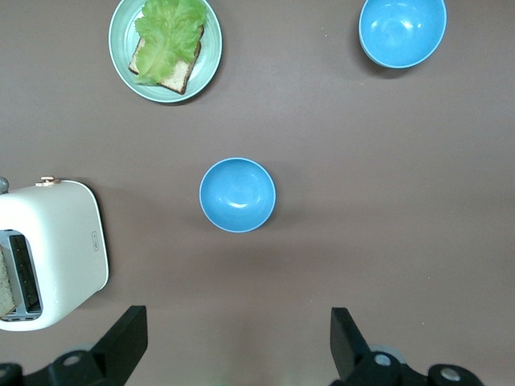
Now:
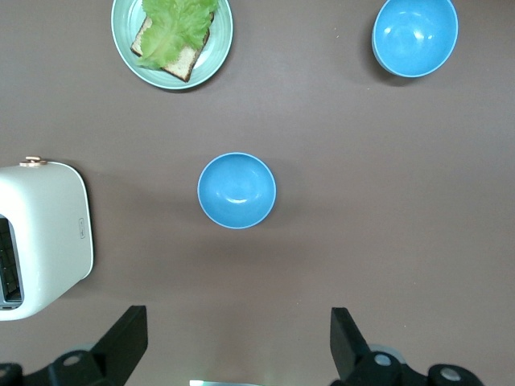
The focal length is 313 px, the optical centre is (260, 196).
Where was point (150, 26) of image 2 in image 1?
[143, 45]
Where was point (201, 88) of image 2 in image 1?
[197, 98]
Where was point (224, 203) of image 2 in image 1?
[227, 207]
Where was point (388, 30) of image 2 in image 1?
[375, 23]
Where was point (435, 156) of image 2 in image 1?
[438, 145]
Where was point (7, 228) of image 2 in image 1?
[25, 244]
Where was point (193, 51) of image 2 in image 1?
[186, 65]
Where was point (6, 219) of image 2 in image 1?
[22, 236]
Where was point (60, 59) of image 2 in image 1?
[67, 84]
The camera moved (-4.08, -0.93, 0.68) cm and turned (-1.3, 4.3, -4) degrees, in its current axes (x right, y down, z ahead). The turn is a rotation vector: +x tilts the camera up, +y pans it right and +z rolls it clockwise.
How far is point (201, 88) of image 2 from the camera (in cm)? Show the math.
Same point in image 1: (197, 98)
Lens distortion: small
Corrected for the turn = (197, 98) rotated by (1.3, -4.3, 4) degrees = (179, 83)
Shift in x = 179 - 201 = -22 px
Pixels from centre = 179 - 260 = -81 px
Depth = (focal length * move right - pixels from centre * move ahead) / shift = (313 * (-4.08) - (-81) * 0.68) / (-22) = (-1277.04 - (-55.08)) / (-22) = -1221.96 / (-22) = 55.5 cm
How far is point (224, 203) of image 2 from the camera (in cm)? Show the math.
Same point in image 1: (227, 207)
Lens distortion: small
Corrected for the turn = (227, 207) rotated by (1.3, -4.3, 4) degrees = (203, 197)
Shift in x = 203 - 224 = -21 px
Pixels from centre = 203 - 260 = -57 px
Depth = (focal length * move right - pixels from centre * move ahead) / shift = (313 * (-4.08) - (-57) * 0.68) / (-21) = (-1277.04 - (-38.76)) / (-21) = -1238.28 / (-21) = 59.0 cm
